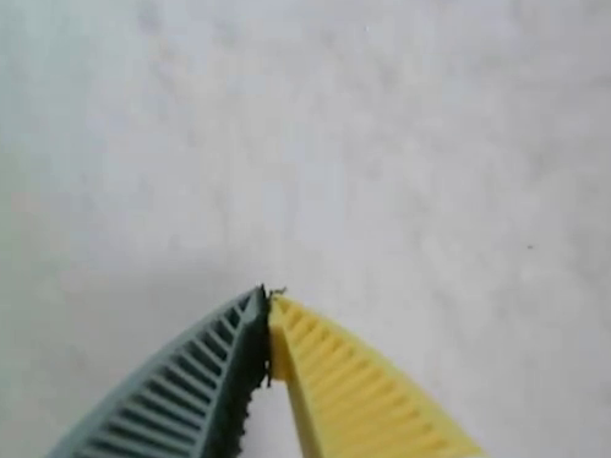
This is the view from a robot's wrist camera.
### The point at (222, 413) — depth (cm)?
About 9.5 cm.

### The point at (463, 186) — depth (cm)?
About 14.5 cm.

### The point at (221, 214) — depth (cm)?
About 15.2 cm.

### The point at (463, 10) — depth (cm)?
About 15.4 cm.

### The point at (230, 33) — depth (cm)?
About 16.1 cm.

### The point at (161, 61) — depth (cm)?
About 16.2 cm.

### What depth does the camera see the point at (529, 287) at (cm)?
That's 13.9 cm.

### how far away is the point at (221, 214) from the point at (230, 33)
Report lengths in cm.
Best guess: 5.4 cm.

